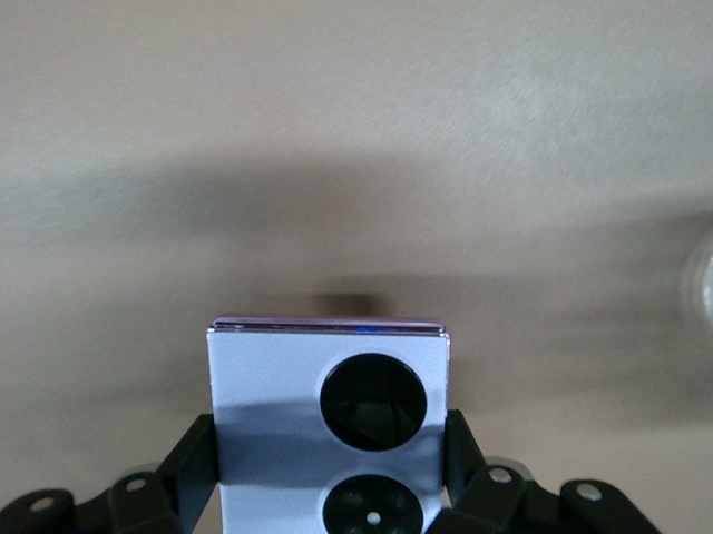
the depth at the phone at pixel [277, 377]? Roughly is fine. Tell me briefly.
The phone at pixel [277, 377] sits 5 inches from the camera.
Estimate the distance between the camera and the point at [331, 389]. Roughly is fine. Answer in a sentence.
Looking through the camera, the point at [331, 389] is about 5 inches away.
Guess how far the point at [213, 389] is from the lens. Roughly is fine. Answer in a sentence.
The point at [213, 389] lies at roughly 5 inches from the camera.
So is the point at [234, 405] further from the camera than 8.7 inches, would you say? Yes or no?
No.
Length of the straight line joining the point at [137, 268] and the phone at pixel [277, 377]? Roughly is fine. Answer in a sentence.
The segment joining the point at [137, 268] and the phone at pixel [277, 377] has a length of 4 inches.
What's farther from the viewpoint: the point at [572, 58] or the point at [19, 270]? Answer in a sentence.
Out of the point at [572, 58] and the point at [19, 270], the one further from the camera is the point at [19, 270].
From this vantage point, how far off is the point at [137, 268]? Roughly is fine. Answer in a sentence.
From the lens, the point at [137, 268] is about 7 inches away.
